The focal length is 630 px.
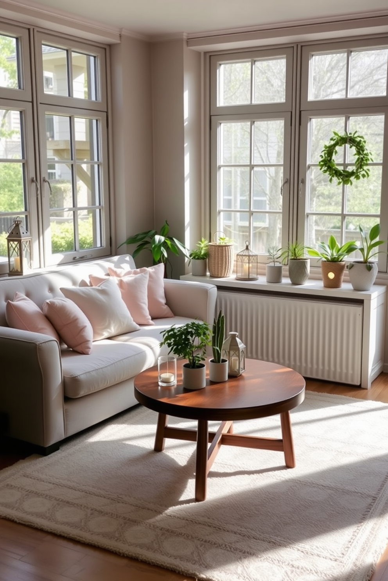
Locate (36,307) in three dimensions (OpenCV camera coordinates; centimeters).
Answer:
(-93, 10, 372)

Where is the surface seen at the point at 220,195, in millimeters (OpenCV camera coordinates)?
(219, -807, 5289)

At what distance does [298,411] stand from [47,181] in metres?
2.36

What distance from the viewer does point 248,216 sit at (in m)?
5.17

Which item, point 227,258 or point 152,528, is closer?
point 152,528

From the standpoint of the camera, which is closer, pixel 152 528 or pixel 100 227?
pixel 152 528

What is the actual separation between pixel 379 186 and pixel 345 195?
26cm

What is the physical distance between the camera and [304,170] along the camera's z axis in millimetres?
4852

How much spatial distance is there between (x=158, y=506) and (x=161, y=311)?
6.34 feet

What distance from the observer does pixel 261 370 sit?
3324 millimetres

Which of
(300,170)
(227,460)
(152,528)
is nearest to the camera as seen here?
(152,528)

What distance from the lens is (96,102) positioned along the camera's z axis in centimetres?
484

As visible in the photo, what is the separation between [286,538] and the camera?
2.57 m

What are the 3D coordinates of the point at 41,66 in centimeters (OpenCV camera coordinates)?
(-106, -155, 433)

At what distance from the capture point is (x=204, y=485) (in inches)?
114

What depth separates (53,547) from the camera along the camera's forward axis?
2.54 m

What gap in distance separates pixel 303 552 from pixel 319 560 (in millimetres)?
71

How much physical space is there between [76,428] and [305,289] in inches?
77.8

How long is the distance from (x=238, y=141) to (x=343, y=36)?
112 cm

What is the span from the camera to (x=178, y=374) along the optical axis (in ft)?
10.8

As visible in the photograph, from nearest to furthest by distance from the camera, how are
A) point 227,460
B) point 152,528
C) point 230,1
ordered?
point 152,528 → point 227,460 → point 230,1

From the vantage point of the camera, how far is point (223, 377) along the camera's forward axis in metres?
3.16

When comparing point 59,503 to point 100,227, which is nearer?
point 59,503
